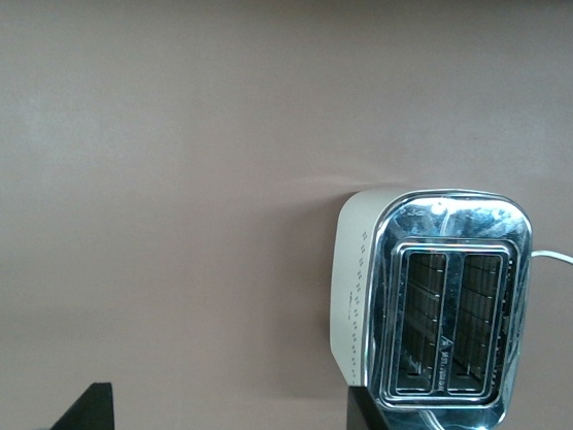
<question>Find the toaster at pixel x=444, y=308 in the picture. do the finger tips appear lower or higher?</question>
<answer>Lower</answer>
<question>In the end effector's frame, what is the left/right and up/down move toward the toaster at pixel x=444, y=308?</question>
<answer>18.8 cm right, 2.2 cm down</answer>
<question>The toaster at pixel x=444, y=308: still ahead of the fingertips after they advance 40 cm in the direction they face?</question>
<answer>No</answer>
